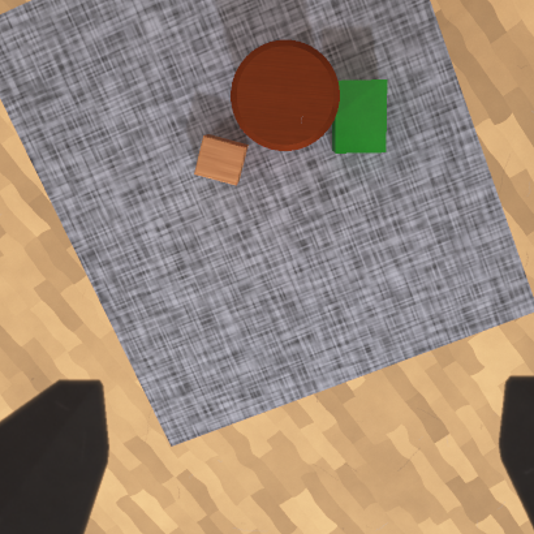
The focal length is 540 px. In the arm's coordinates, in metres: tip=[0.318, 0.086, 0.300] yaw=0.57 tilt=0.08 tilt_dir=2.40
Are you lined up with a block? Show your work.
Block: at (220, 159)
Where the gripper would land: (287, 174)
Error right in the picture ~ -0.052 m
Error up in the picture ~ 0.015 m
Picture right, in the arm's axes = (cos(yaw), sin(yaw)) = (cos(0.57), sin(0.57)) = (0.842, 0.540)
Picture up, in the arm's axes = (-sin(yaw), cos(yaw)) = (-0.540, 0.842)
Move = error right * picture right + error up * picture up = -0.052 * (0.842, 0.540) + 0.015 * (-0.540, 0.842) = (-0.052, -0.015) m
Target = tip + move = (0.318, 0.086) + (-0.052, -0.015) = (0.266, 0.071) m
Distance to move = sqrt((-0.052)**2 + (-0.015)**2) = 0.054 m
Lined up (within 0.02 m)? 0.054 >= 0.02, so no
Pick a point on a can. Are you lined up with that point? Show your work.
Can: at (284, 95)
Where the gripper would land: (287, 174)
Error right in the picture ~ -0.002 m
Error up in the picture ~ 0.061 m
Picture right, in the arm's axes = (cos(yaw), sin(yaw)) = (cos(0.57), sin(0.57)) = (0.842, 0.540)
Picture up, in the arm's axes = (-sin(yaw), cos(yaw)) = (-0.540, 0.842)
Move = error right * picture right + error up * picture up = -0.002 * (0.842, 0.540) + 0.061 * (-0.540, 0.842) = (-0.035, 0.050) m
Target = tip + move = (0.318, 0.086) + (-0.035, 0.050) = (0.283, 0.136) m
Distance to move = sqrt((-0.035)**2 + 0.050**2) = 0.061 m
Lined up (within 0.02 m)? 0.061 >= 0.02, so no
